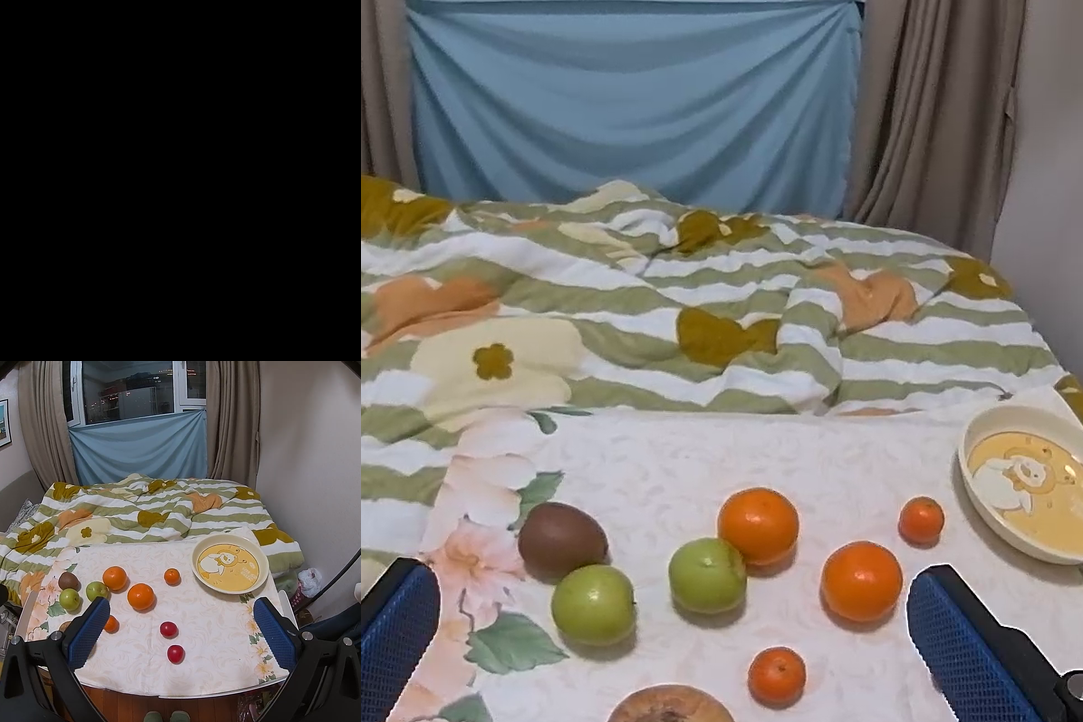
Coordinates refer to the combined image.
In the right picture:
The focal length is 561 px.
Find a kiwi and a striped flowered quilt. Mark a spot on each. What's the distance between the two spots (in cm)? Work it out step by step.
Kiwi: at (564, 539), depth: about 37.0 cm
Striped flowered quilt: at (516, 340), depth: about 86.4 cm
Offset in the image plane: about 26.4 cm
Depth offset = 86.4 - 37.0 = 49.4 cm
Straight-line distance = sqrt(offset in the image plane^2 + depth offset^2) = sqrt(26.4^2 + 49.4^2) = 56.0 cm
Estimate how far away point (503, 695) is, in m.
0.311
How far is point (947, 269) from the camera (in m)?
1.163
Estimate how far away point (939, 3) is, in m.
1.032
